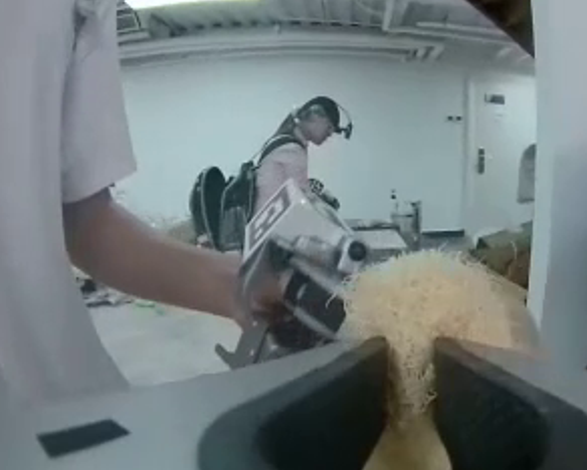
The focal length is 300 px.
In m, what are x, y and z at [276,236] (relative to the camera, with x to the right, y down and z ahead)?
(-0.013, 0.001, 0.234)

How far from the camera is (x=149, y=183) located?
378.5cm

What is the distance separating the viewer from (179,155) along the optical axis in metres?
3.630

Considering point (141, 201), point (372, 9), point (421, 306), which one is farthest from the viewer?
point (141, 201)

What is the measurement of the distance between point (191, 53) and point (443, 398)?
399.2 centimetres

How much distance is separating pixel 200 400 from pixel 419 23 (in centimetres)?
310.1

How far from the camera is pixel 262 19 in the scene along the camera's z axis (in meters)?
2.900

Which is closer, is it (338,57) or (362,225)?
(362,225)

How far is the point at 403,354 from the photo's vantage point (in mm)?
103

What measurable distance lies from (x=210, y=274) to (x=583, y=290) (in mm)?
982

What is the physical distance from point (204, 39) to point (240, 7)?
0.573 m

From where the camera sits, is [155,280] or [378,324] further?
[155,280]

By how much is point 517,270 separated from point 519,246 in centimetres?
11.0

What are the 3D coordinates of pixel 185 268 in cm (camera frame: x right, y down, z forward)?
(-10.2, 3.2, 30.4)

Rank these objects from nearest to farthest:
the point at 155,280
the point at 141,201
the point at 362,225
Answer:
the point at 155,280
the point at 362,225
the point at 141,201

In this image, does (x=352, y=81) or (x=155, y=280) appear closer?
(x=155, y=280)

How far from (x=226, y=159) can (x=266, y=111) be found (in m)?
0.699

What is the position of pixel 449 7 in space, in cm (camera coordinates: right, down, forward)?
(118.1, -196.8, 190.6)

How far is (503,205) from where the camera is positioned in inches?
116.49

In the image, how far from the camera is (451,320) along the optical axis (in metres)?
0.097

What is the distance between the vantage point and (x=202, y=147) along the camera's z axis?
355.2cm

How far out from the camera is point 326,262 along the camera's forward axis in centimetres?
23.5

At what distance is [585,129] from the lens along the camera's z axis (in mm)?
521
